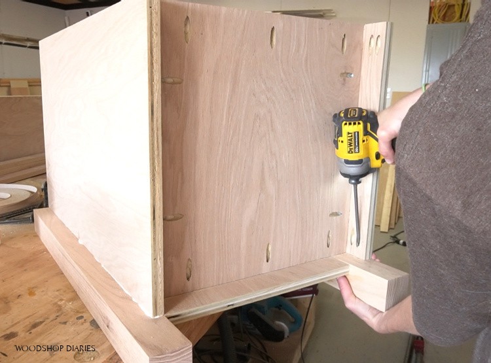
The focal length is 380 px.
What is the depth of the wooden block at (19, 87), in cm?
356.0
